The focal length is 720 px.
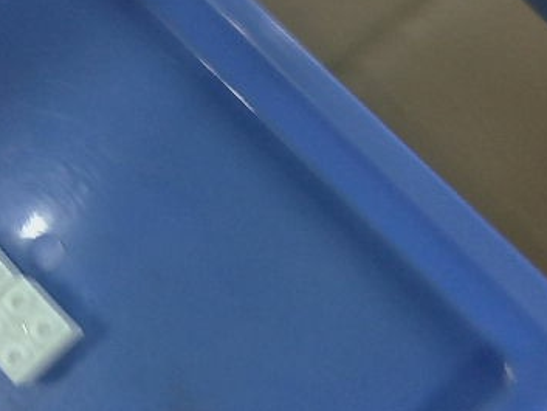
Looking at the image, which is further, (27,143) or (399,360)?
(27,143)

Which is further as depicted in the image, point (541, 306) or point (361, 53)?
point (361, 53)

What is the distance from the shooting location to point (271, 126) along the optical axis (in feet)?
1.030

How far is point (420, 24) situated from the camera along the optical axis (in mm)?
327

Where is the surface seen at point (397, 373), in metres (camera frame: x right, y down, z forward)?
(0.050, 0.068, 0.294)

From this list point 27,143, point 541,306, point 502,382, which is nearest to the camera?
point 541,306

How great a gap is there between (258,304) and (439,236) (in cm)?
7.6

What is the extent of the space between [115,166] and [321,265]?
0.099 m

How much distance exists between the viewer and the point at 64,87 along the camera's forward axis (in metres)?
0.321

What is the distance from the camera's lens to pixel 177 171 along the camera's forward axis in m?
0.312

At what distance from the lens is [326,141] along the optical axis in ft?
0.975

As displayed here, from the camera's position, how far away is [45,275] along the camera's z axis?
11.89 inches

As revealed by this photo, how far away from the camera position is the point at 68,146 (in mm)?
315

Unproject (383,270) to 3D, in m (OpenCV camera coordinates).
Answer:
(0.045, 0.027, 0.302)

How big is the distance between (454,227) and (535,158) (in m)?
0.061

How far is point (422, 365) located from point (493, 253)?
5.4 centimetres

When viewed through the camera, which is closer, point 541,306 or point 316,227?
point 541,306

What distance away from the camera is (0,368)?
0.276 meters

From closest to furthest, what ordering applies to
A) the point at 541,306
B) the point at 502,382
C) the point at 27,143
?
the point at 541,306
the point at 502,382
the point at 27,143

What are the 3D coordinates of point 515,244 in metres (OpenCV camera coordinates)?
(0.097, 0.016, 0.306)

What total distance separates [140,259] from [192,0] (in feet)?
0.362

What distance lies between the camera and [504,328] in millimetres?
282

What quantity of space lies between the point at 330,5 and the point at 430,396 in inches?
6.77
